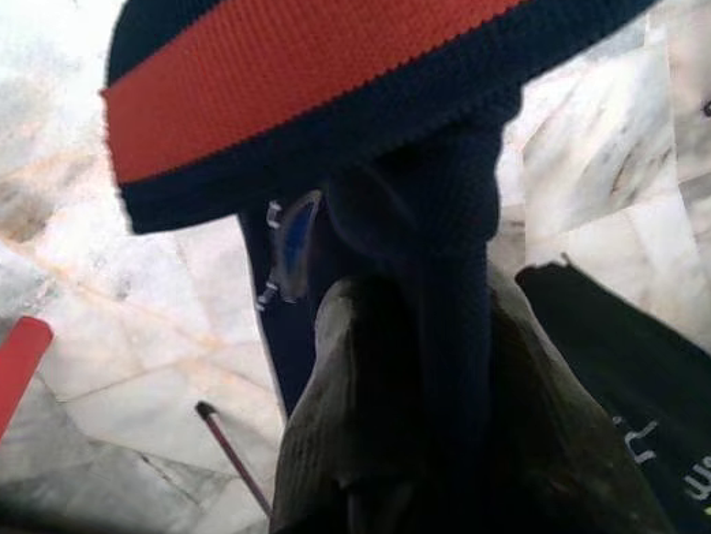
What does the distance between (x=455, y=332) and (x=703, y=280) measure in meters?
1.41

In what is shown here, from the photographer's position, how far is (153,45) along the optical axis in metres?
0.07

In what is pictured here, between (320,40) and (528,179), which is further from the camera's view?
(528,179)

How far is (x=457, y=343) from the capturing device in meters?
0.06

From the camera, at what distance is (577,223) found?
3.533 feet

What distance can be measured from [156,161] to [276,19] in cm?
2.4

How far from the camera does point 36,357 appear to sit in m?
0.85

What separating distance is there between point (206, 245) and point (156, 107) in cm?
86.1

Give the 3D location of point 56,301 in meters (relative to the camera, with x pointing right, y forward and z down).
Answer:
(-0.491, 0.878, 0.056)

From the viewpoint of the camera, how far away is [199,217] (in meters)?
0.07

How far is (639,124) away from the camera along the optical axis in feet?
3.30

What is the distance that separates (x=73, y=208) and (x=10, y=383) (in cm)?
27.5

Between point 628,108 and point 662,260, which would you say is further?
point 662,260

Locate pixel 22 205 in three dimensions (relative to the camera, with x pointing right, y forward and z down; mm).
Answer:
(-499, 797, -92)

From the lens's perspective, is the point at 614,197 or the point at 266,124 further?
the point at 614,197

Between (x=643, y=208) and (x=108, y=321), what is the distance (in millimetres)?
1024

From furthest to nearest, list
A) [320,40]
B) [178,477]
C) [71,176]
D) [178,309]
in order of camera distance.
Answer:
1. [178,477]
2. [178,309]
3. [71,176]
4. [320,40]

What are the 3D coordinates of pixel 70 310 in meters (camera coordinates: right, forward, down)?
(-0.475, 0.891, 0.073)

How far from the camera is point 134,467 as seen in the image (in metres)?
1.08

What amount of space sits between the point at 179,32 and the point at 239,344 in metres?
0.98

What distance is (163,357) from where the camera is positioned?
97.6cm

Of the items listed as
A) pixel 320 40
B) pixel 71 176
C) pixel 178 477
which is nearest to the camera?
pixel 320 40

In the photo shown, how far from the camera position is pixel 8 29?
68.7cm
